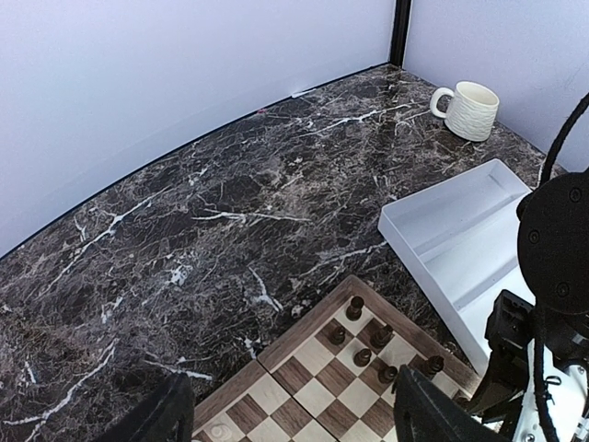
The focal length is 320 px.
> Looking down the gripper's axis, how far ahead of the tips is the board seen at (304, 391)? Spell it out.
Twelve centimetres.
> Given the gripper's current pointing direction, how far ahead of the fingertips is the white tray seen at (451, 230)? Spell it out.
Thirty centimetres.
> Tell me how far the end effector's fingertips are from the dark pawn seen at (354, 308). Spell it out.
Twenty-three centimetres.
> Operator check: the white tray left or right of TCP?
Right.
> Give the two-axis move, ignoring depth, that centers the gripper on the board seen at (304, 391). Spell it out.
Right: one centimetre; down: seventeen centimetres.
